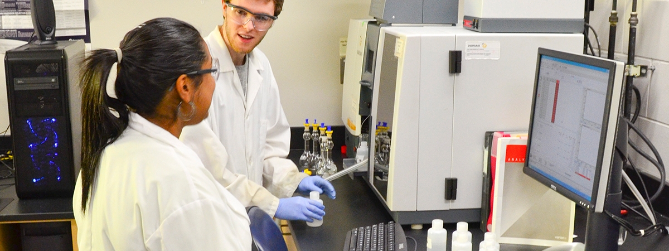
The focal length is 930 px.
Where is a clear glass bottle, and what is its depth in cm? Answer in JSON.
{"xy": [306, 147], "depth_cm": 333.6}
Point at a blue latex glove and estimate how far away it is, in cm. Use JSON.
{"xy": [300, 210], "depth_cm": 255.2}
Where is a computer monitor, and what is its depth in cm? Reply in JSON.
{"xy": [574, 124], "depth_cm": 220.8}
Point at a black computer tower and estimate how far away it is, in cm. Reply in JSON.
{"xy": [44, 116], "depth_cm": 282.8}
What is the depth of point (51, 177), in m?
2.876
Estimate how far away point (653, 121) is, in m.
2.657
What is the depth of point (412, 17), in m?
2.743
